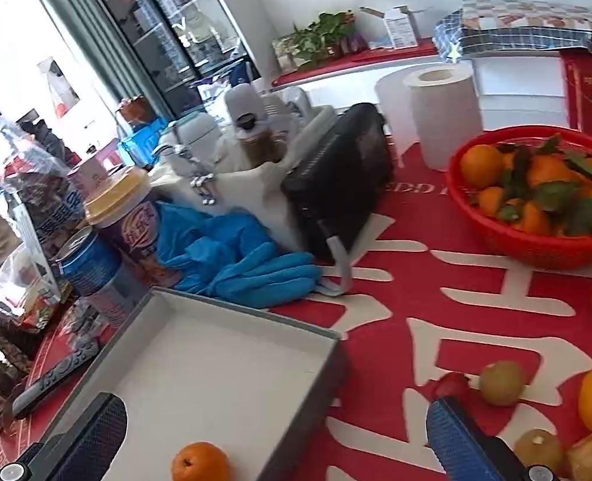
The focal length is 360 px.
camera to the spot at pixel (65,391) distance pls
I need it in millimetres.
The distance between the lens and the spot at pixel (65,391) is 327 millimetres.
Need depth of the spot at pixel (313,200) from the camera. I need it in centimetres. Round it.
Along the camera's viewing axis, the spot at pixel (313,200) is 28 centimetres out.
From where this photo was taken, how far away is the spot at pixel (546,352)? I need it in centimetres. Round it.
The distance between the lens and the spot at pixel (546,352) is 18 centimetres.
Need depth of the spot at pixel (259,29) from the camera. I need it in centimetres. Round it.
The depth of the spot at pixel (259,29) is 181 centimetres.
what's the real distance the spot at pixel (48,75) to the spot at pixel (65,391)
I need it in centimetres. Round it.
Straight-line distance, the spot at pixel (48,75) to the spot at pixel (65,391): 362 centimetres.
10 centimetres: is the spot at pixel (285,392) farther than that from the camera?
Yes.
